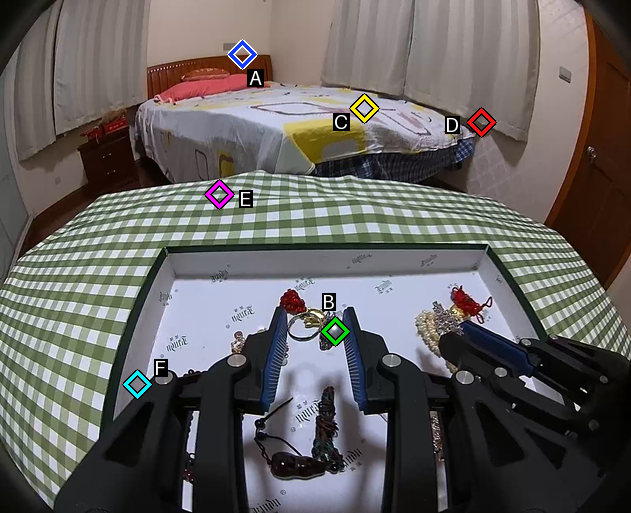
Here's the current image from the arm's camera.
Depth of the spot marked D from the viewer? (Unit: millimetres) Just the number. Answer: 1059
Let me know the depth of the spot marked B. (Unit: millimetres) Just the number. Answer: 118
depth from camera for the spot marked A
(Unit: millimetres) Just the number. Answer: 1775
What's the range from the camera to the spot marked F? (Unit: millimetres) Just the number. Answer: 114
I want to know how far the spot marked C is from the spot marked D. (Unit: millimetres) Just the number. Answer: 915
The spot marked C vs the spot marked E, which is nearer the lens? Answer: spot marked E
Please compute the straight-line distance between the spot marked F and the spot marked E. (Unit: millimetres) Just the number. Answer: 266
